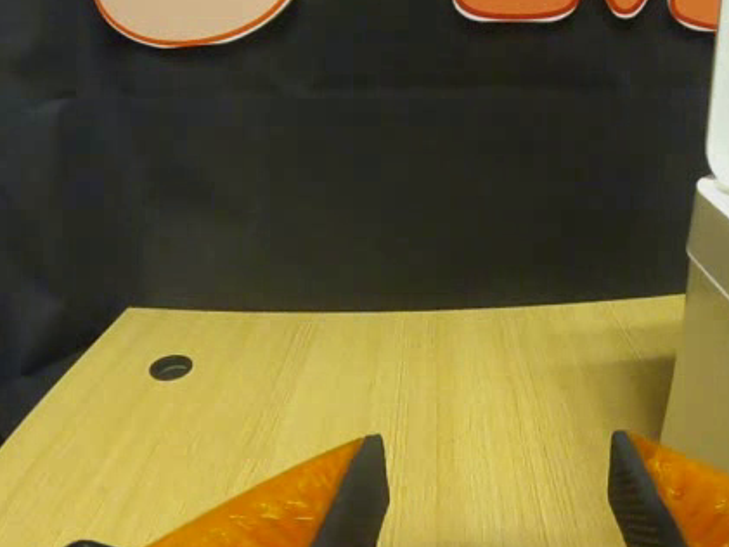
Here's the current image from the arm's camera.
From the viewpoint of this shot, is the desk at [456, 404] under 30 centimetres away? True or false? False.
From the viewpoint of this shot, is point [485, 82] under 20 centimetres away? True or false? False.
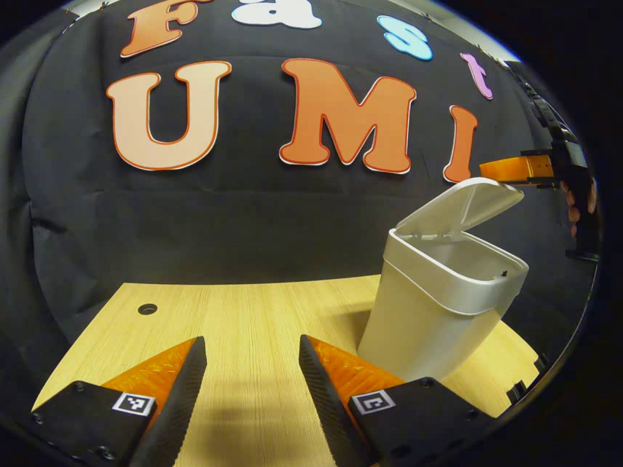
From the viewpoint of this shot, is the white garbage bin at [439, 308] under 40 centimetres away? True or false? True.
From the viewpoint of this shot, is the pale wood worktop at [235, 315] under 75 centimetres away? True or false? True.
